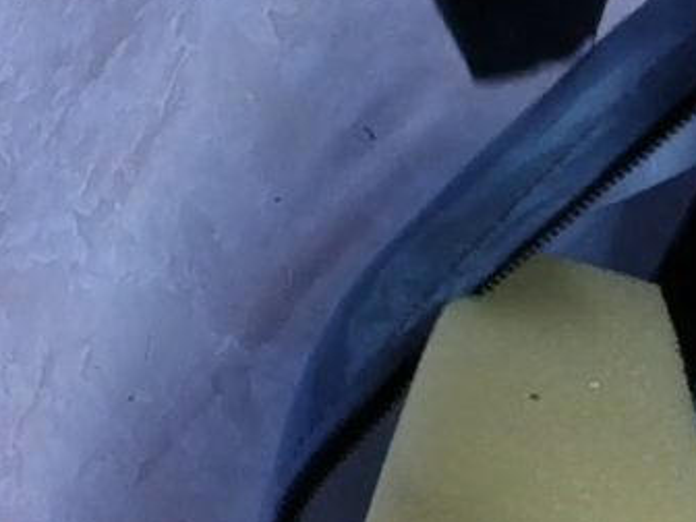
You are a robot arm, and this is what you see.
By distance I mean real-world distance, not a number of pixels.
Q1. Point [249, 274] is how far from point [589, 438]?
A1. approx 18.0 centimetres

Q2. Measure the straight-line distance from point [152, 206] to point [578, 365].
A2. The distance is about 21.1 centimetres.

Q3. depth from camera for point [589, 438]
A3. Its depth is about 6.2 centimetres.

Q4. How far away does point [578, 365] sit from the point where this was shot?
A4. The depth is 7.2 centimetres.

